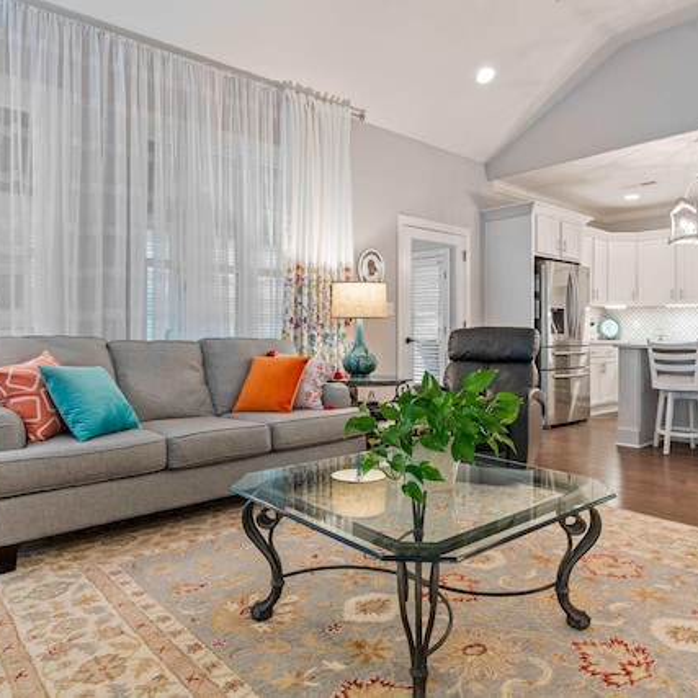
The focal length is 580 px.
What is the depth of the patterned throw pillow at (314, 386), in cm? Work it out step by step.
Opposite edges: (321, 357), (304, 409)
Actual size ≈ 35.4 cm
Size in the image = √((321 - 304)² + (409 - 357)²) = 55 px
Depth = focal length × actual size / size in the image = 580 × 35.4 / 55 = 373.3 cm
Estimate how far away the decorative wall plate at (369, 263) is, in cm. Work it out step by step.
Opposite edges: (371, 248), (371, 282)
Actual size ≈ 30.6 cm
Size in the image = 282 - 248 = 34 px
Depth = focal length × actual size / size in the image = 580 × 30.6 / 34 = 522.0 cm
